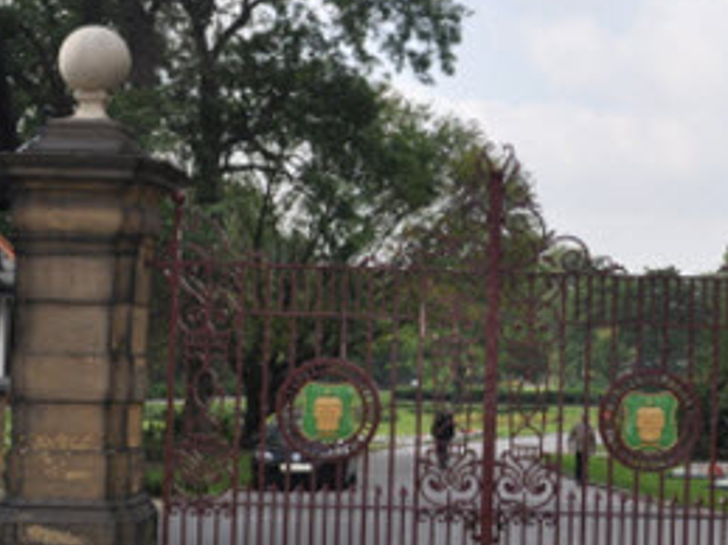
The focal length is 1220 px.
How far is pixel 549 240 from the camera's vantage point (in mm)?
7943

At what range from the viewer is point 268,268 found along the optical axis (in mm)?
7964

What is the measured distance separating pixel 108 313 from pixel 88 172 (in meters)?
0.90

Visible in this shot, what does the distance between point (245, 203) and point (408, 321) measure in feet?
65.7

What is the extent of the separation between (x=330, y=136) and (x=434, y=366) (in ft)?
52.6

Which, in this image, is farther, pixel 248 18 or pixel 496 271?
pixel 248 18

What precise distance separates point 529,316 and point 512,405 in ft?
2.00

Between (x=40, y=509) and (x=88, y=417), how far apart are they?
66 centimetres

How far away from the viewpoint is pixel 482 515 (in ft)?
25.9

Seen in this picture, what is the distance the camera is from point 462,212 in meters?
8.21

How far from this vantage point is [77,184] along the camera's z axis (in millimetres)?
8026

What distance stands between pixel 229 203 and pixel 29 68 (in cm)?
469

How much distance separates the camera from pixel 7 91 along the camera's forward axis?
1636cm

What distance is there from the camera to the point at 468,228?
321 inches

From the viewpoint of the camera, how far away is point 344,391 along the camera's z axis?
321 inches

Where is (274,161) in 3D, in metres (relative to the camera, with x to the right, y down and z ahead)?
(-1.76, -2.22, 24.94)

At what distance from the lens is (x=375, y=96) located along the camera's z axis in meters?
24.7

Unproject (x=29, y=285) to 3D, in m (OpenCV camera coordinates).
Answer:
(-2.12, 0.09, 8.09)

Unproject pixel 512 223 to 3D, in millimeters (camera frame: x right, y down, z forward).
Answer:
(998, -327, 8088)
